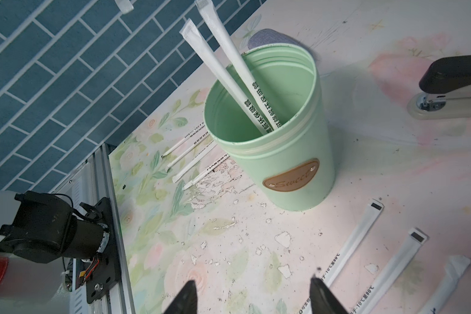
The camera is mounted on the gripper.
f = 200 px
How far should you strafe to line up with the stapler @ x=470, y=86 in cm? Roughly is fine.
Roughly 23 centimetres to the right.
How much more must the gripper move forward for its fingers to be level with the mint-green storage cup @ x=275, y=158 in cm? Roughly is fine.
About 10 centimetres.
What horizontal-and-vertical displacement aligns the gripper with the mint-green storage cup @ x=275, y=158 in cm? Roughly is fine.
Go 2 centimetres to the right and 2 centimetres up.
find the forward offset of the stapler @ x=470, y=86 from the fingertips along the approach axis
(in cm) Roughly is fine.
16 centimetres more.
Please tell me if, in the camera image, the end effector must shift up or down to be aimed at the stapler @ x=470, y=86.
Go up to aim at the stapler @ x=470, y=86.
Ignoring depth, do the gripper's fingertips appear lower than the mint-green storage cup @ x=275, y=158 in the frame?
Yes.
